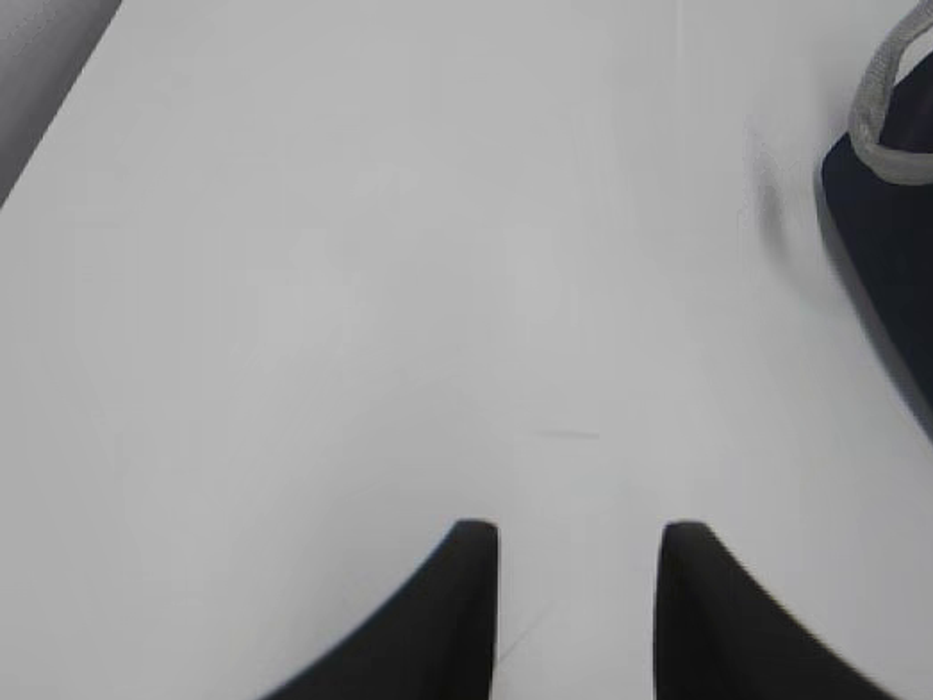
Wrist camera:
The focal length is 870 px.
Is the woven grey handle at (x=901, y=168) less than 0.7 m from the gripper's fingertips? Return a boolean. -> True
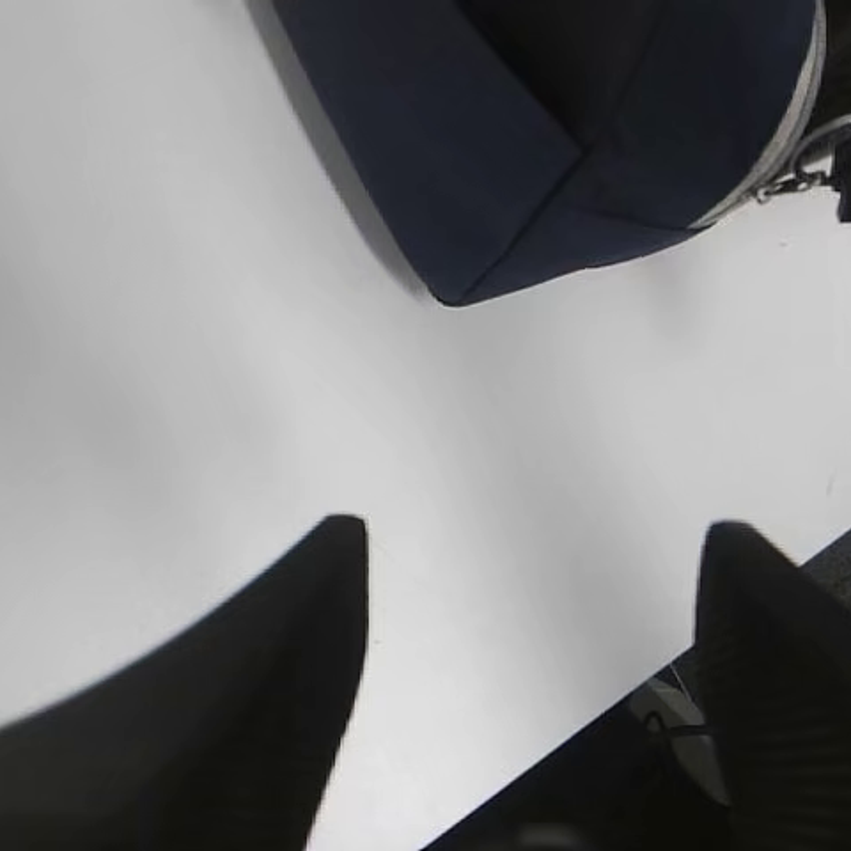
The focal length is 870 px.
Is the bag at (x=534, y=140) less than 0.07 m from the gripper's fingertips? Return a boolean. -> False
